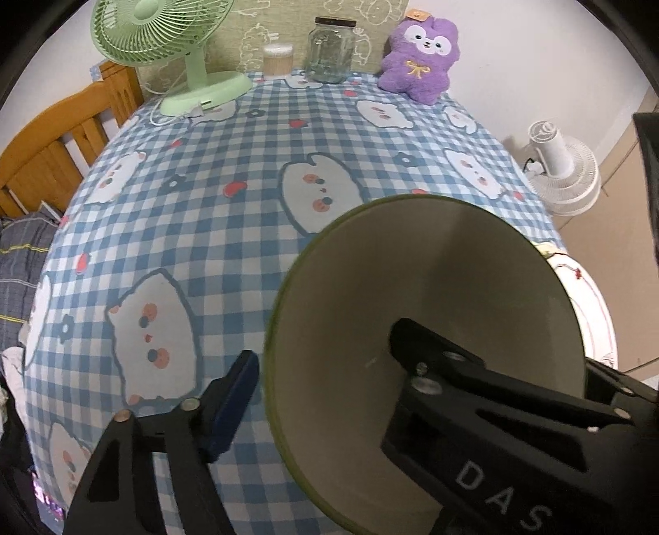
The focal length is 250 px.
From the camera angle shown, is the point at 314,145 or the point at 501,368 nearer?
the point at 501,368

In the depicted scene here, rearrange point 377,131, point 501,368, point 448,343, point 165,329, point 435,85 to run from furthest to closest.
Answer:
point 435,85 > point 377,131 > point 165,329 > point 501,368 > point 448,343

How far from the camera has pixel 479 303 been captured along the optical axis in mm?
109

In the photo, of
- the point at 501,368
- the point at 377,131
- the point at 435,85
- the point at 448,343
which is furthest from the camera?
the point at 435,85

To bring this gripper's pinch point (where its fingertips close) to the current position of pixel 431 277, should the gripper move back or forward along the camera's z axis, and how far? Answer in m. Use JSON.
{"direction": "back", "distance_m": 0.019}

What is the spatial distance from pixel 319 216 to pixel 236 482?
0.696 ft

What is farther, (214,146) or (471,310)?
(214,146)

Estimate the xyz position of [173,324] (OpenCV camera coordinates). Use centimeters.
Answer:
(-11.4, 2.7, 15.5)

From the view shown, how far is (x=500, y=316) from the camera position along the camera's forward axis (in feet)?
0.341

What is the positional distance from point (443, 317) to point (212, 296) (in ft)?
0.493

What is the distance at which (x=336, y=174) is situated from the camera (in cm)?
23.6

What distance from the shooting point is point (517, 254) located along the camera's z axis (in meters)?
0.092

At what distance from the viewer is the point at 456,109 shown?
1.273 ft

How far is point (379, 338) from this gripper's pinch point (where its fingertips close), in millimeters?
30

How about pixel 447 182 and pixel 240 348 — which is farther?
pixel 447 182

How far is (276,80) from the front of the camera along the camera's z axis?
0.339 m

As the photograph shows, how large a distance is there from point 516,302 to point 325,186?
0.621 feet

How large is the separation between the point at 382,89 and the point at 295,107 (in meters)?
0.210

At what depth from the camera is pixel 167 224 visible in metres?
0.188

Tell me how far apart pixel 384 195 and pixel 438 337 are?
0.182m

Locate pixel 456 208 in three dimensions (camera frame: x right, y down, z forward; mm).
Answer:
(52, -34, 94)

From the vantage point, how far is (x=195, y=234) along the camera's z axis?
7.38 inches

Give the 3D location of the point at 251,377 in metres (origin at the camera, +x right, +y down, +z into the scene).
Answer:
(-0.032, 0.035, 0.091)

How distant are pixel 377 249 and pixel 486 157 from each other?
37.6cm

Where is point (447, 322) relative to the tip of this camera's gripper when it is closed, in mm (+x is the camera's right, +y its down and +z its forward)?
(57, -17, -15)

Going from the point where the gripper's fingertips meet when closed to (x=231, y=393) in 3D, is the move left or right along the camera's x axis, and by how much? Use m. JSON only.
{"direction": "left", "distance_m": 0.034}

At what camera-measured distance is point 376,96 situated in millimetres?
348
